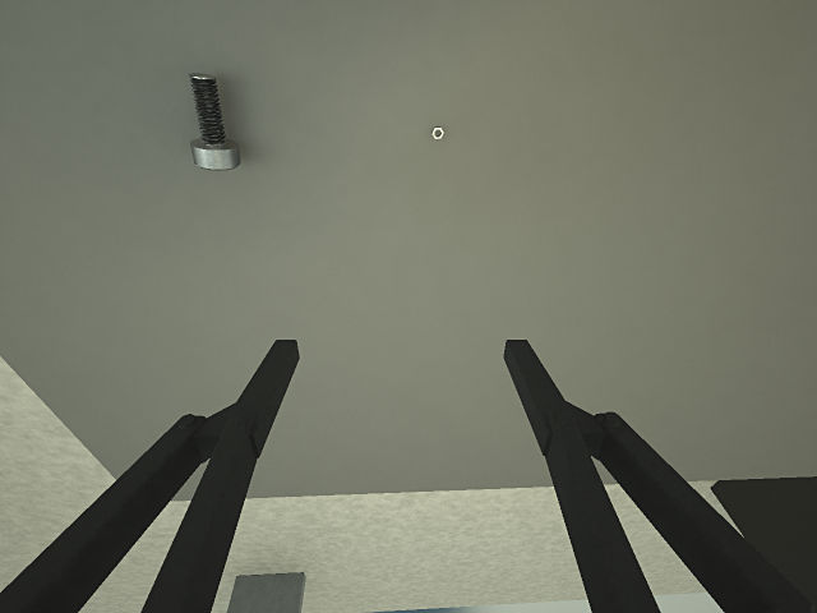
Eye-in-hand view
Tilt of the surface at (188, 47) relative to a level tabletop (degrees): 0
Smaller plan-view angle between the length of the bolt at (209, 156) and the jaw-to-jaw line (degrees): 83
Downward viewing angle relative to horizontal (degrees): 52
